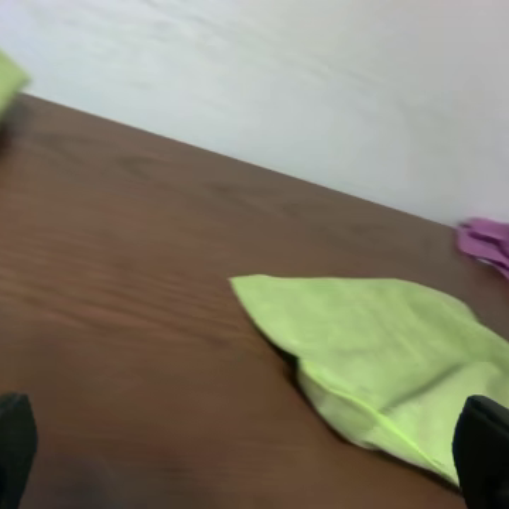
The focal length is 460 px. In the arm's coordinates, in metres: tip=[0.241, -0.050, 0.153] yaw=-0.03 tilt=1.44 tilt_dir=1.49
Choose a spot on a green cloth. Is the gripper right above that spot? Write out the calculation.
Green cloth: at (396, 351)
Where the gripper would land: below the image
Gap right in the image ≈ 0.228 m
Gap up in the image ≈ 0.249 m
Image right, in the arm's axes = (cos(yaw), sin(yaw)) = (cos(-0.03), sin(-0.03)) = (1.000, -0.030)
Image up, in the arm's axes = (-sin(yaw), cos(yaw)) = (0.030, 1.000)
Move = gap right × image right + gap up × image up = 0.228 × (1.000, -0.030) + 0.249 × (0.030, 1.000) = (0.235, 0.242) m
Goal = tip + move = (0.241, -0.050) + (0.235, 0.242) = (0.476, 0.192) m
Distance to move = √(0.235² + 0.242²) = 0.337 m
Lined up (within 0.02 m)? 0.337 ≥ 0.02, so no
